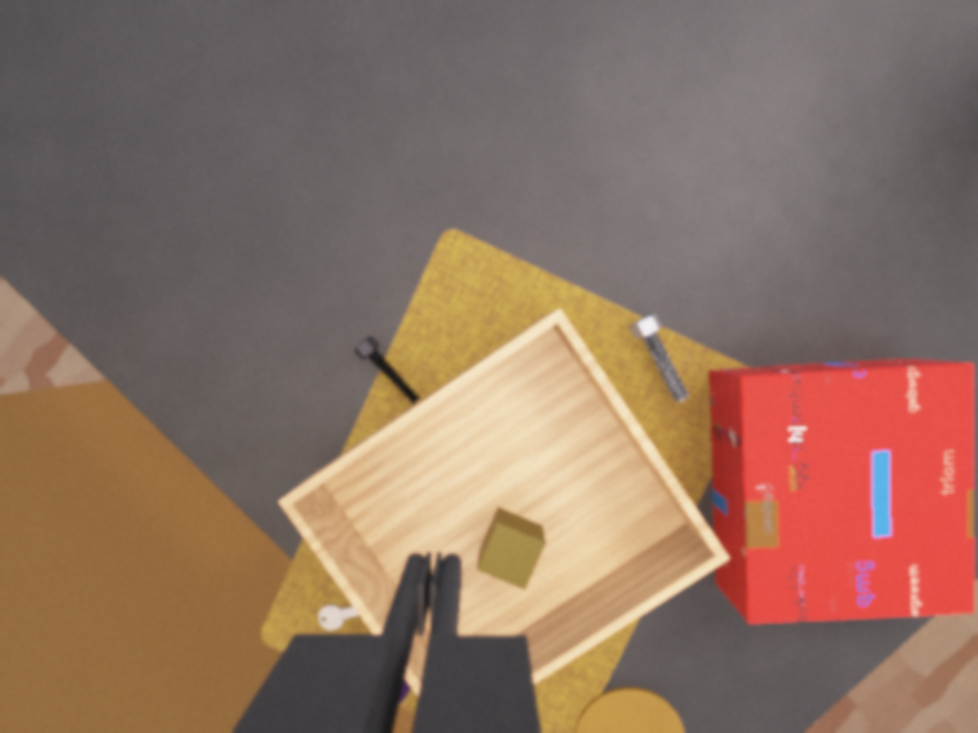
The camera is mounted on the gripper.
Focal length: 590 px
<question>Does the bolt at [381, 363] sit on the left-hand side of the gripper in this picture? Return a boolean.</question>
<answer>True</answer>
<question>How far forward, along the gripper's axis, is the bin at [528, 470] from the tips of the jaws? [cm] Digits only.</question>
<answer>31.8</answer>
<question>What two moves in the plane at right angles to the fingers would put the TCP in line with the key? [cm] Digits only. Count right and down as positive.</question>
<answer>-10.5, 16.3</answer>
